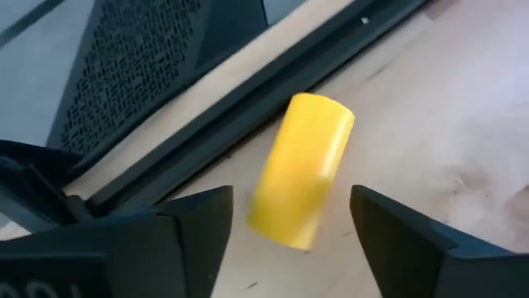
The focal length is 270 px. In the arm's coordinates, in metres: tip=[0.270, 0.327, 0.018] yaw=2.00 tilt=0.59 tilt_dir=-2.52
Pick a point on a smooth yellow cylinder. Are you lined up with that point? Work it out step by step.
Smooth yellow cylinder: at (300, 170)
Spot straight below the gripper: (292, 198)
Offset right in the image ~ 0.004 m
Offset up in the image ~ 0.011 m
Image right, in the arm's axes = (cos(yaw), sin(yaw)) = (cos(2.00), sin(2.00)) = (-0.416, 0.909)
Image up, in the arm's axes = (-sin(yaw), cos(yaw)) = (-0.909, -0.416)
Move = offset right * image right + offset up * image up = 0.004 * (-0.416, 0.909) + 0.011 * (-0.909, -0.416) = (-0.012, -0.001) m
Target = tip + move = (0.270, 0.327) + (-0.012, -0.001) = (0.258, 0.326) m
Length of the move = sqrt((-0.012)**2 + (-0.001)**2) = 0.012 m
Lined up (within 0.02 m)? 0.012 < 0.02, so yes
